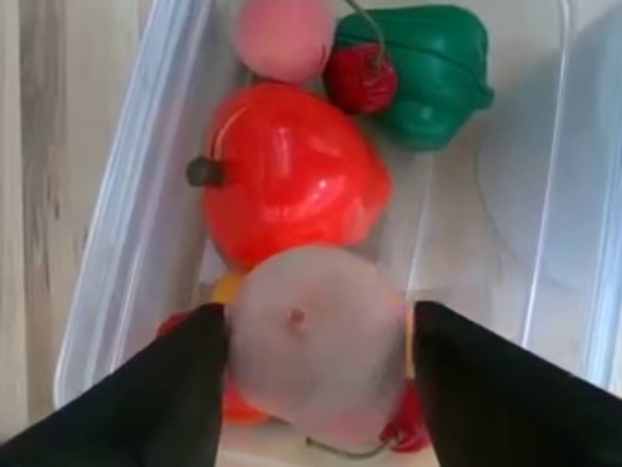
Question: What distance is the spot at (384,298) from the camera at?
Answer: In this image, the depth of the spot at (384,298) is roughly 0.10 m.

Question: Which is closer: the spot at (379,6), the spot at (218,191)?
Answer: Between the spot at (379,6) and the spot at (218,191), the one closer to the camera is the spot at (218,191).

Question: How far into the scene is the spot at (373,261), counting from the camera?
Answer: Measured from the camera, the spot at (373,261) is 0.22 m away.

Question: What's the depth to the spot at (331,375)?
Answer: From the viewpoint of this photo, the spot at (331,375) is 0.10 m away.

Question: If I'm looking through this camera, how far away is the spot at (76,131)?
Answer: The distance between the camera and the spot at (76,131) comes out to 0.21 m.

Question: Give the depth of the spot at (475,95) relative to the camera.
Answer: Along the camera's viewing axis, the spot at (475,95) is 0.20 m out.

